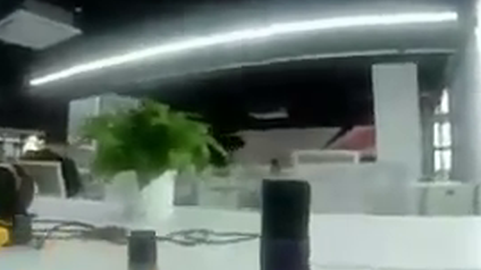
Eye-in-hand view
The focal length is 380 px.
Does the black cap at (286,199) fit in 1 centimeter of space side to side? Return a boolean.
False
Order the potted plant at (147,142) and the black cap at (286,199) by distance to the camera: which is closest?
The black cap.
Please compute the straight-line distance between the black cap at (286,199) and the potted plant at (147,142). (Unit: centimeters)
Approximately 72.0 centimeters.
